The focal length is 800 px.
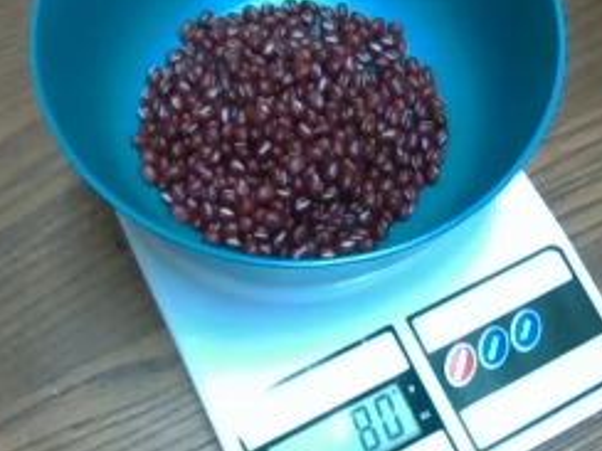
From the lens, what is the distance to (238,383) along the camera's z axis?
0.29m

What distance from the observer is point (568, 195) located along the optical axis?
1.106ft

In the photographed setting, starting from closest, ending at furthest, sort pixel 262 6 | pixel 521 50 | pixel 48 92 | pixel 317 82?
pixel 48 92 → pixel 521 50 → pixel 317 82 → pixel 262 6

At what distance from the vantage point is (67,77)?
10.28 inches

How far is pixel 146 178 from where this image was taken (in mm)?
285

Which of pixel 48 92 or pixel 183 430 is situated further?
pixel 183 430

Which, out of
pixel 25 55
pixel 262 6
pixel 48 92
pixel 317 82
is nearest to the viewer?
pixel 48 92

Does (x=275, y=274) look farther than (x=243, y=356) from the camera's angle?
No

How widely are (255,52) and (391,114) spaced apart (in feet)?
0.18

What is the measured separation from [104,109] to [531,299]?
17.1 centimetres

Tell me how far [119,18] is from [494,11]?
136mm

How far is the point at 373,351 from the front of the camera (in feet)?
0.95

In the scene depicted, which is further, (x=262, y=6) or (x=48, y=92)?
(x=262, y=6)

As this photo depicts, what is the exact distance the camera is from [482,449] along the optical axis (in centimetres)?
28.3

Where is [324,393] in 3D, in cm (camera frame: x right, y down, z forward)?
(0.9, 6.0, 28.6)

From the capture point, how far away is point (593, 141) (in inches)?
13.67

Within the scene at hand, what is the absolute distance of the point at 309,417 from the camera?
28.3 centimetres

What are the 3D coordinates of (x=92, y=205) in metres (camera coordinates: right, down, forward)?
(-0.086, -0.008, 0.336)

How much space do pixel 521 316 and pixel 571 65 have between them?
0.436ft

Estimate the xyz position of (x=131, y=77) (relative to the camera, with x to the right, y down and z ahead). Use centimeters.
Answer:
(-6.2, -5.5, 30.1)

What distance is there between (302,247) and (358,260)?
5.0cm

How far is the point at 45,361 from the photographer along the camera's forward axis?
31.0 centimetres

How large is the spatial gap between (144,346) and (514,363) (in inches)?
5.53
